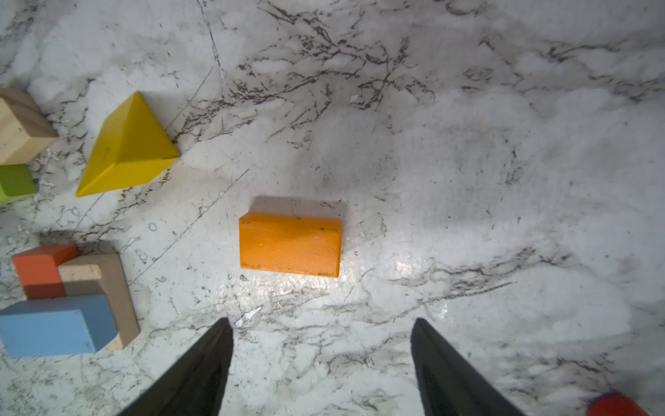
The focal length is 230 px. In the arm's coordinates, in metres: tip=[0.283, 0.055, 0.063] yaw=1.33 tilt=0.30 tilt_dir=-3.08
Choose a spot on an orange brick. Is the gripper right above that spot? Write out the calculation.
Orange brick: at (290, 245)
Going straight down, the gripper lands at: (326, 283)
Gap right in the picture ≈ -0.020 m
Gap up in the picture ≈ 0.020 m
Picture right, in the arm's axes = (cos(yaw), sin(yaw)) = (cos(1.33), sin(1.33)) = (0.238, 0.971)
Picture up, in the arm's axes = (-sin(yaw), cos(yaw)) = (-0.971, 0.238)
Move = gap right × picture right + gap up × picture up = -0.020 × (0.238, 0.971) + 0.020 × (-0.971, 0.238) = (-0.024, -0.015) m
Target = tip + move = (0.283, 0.055) + (-0.024, -0.015) = (0.259, 0.040) m
Distance to move = √((-0.024)² + (-0.015)²) = 0.028 m
Lined up (within 0.02 m)? 0.028 ≥ 0.02, so no
